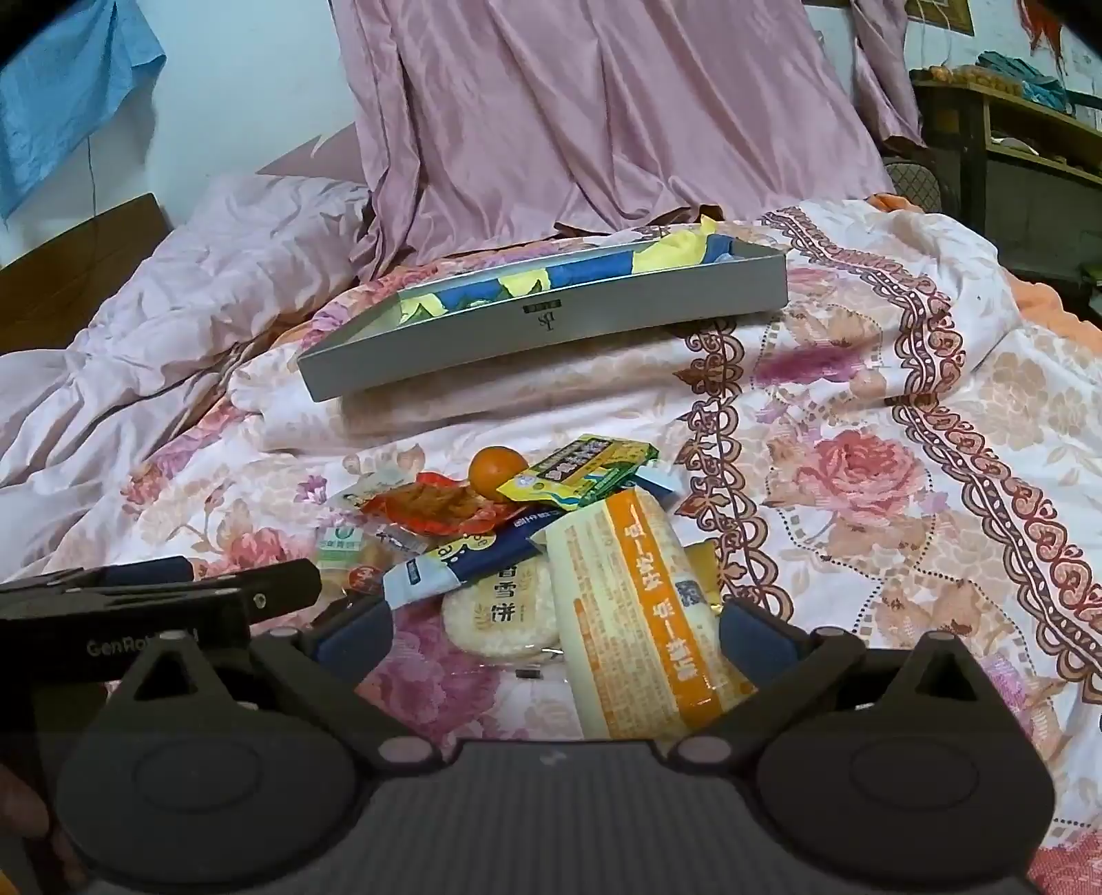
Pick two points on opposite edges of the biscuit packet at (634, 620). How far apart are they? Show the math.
Physical span ~ 5.7 cm
Opposite edges: (565, 655), (701, 587)
Span in pixels = sqrt((701 - 565)**2 + (655 - 587)**2) = 152 px
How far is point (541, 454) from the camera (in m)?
0.381
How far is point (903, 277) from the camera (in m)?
0.336
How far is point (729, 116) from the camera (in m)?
0.758
